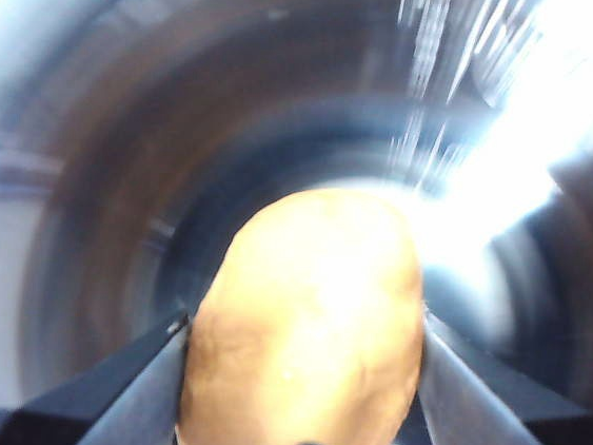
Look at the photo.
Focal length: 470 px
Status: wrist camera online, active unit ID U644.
Question: Find the real distance, not the image one, between point column 22, row 78 and the orange-brown potato at column 309, row 295. Use metres. Leave out the unit.
Answer: 0.123

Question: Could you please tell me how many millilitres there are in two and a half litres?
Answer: There are 2,500 millilitres in two and a half litres.

Question: Tell me how far into the scene point column 430, row 122 sits, measured from the camera. Use metres. Leave out the unit.
Answer: 0.197

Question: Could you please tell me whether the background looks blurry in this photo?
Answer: Yes, the background looks quite blurry.

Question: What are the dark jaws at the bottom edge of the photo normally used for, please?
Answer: Gripping and holding objects

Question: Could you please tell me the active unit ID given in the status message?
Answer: U644

Question: Is point column 189, row 199 nearer to the camera than the orange-brown potato at column 309, row 295, or the other way round?
Answer: orange-brown potato at column 309, row 295

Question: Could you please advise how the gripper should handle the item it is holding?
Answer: Please hold it with a gentle, steady grip so that it is neither bruised nor dropped.

